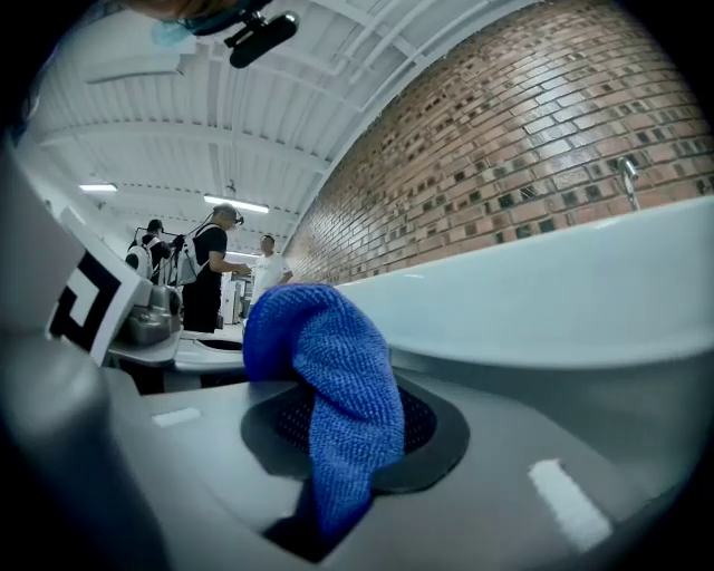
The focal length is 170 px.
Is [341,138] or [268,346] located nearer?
[268,346]

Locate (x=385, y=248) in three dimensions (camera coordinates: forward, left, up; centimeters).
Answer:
(88.5, -14.4, 18.8)

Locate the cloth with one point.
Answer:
(334, 390)

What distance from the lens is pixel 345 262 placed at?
1.262 metres

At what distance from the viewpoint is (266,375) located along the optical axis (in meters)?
0.079

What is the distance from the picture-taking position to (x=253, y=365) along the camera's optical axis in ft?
0.257

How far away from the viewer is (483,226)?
46.9 centimetres

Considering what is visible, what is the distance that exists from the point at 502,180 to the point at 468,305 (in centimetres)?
65.1

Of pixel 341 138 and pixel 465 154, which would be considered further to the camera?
pixel 341 138

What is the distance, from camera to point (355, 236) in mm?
1177

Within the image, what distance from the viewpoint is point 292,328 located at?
0.258 ft

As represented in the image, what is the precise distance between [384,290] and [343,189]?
1666 mm

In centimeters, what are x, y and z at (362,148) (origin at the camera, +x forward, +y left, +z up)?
(128.2, -3.1, 120.9)

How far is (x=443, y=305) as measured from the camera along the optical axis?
0.244 feet

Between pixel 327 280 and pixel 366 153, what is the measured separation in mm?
1161

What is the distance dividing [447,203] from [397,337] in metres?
0.688

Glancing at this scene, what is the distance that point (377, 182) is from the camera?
1.012m

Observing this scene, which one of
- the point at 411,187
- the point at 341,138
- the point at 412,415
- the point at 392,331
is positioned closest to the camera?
the point at 412,415
